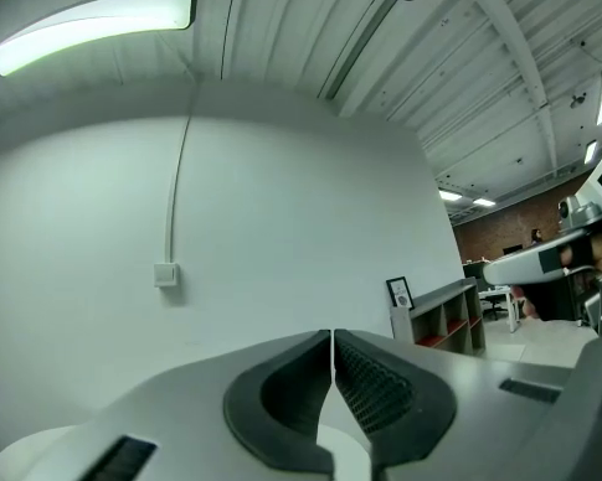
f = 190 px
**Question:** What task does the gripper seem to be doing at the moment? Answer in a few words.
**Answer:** No clear task; its jaws hold nothing visible

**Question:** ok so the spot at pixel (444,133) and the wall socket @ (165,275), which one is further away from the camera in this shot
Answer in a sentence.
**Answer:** Of the spot at pixel (444,133) and the wall socket @ (165,275), the one farther from the camera is the spot at pixel (444,133).

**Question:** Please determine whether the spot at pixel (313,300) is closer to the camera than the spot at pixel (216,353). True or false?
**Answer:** False

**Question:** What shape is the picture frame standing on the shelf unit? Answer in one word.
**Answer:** Rectangular

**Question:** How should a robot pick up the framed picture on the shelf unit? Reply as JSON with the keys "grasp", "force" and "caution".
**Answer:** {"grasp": "hold the frame by its side edges", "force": "gentle but firm", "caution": "avoid pressing on the front and keep it from tipping over"}

